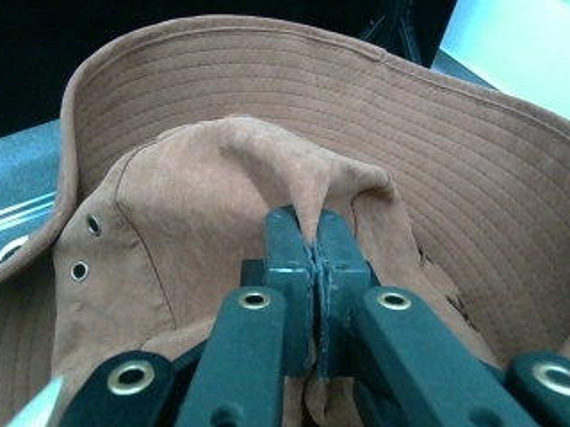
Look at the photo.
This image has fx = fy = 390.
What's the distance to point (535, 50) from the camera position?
133 centimeters
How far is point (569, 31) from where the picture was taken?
122 centimeters
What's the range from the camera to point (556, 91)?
133 centimeters
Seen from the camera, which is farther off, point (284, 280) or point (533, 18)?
Point (533, 18)
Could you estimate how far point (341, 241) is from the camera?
9 centimeters
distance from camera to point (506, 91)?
147 centimeters
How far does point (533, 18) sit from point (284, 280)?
158 centimeters
